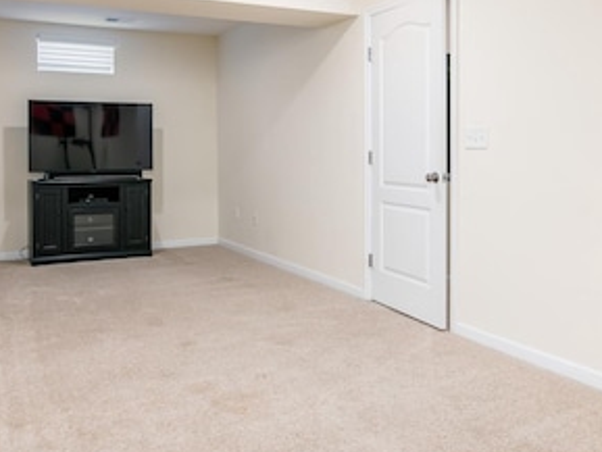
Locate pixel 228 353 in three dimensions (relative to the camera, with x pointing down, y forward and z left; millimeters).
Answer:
(690, 3448, 413)

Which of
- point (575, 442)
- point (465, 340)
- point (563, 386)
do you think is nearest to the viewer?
point (575, 442)

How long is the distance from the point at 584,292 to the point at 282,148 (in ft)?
10.3

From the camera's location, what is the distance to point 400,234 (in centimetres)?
417

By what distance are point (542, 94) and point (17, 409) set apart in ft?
9.61

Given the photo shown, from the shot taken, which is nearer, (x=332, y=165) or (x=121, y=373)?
(x=121, y=373)

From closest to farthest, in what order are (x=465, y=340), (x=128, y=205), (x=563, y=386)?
(x=563, y=386), (x=465, y=340), (x=128, y=205)

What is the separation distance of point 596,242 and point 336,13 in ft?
8.02

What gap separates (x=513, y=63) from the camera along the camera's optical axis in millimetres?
3264

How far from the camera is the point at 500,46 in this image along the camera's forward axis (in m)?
3.32

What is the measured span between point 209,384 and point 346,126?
2371 mm

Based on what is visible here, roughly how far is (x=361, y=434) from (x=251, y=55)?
4385 mm

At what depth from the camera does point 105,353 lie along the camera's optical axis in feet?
11.2

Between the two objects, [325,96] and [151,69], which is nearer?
[325,96]

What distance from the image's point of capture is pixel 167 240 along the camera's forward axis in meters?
6.86

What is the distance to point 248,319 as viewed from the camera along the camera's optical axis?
4072 mm

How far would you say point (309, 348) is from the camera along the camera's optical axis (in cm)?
354

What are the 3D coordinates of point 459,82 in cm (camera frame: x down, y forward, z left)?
(-88, 360, -95)

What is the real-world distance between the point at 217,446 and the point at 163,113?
16.1 feet

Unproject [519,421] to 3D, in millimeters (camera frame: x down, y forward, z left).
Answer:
(805, 2684, -912)

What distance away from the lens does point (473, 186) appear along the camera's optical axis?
11.8 ft

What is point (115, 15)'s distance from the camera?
5.50m
